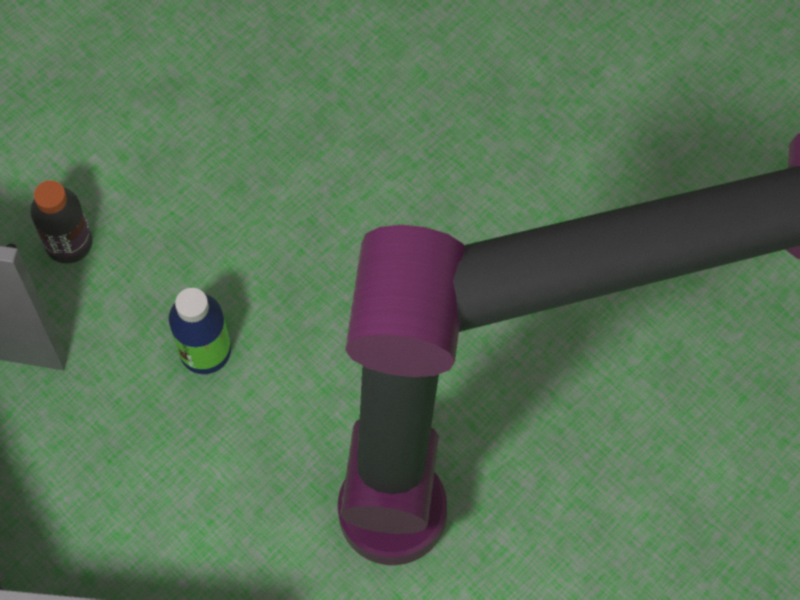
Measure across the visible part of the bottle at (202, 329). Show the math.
Actual size ≈ 5.0 cm
Edge pixels: (174, 338), (224, 323)
Size in pixels = √((224 - 174)² + (338 - 323)²) = 52 px
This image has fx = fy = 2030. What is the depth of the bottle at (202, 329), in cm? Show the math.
Depth = focal length · actual size / size in pixels = 2030 · 5.0 / 52 = 195.2 cm
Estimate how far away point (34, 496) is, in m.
1.980
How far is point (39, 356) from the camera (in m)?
2.004
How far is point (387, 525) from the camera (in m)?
1.853
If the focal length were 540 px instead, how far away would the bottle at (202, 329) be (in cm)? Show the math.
Depth = focal length · actual size / size in pixels = 540 · 5.0 / 52 = 51.9 cm
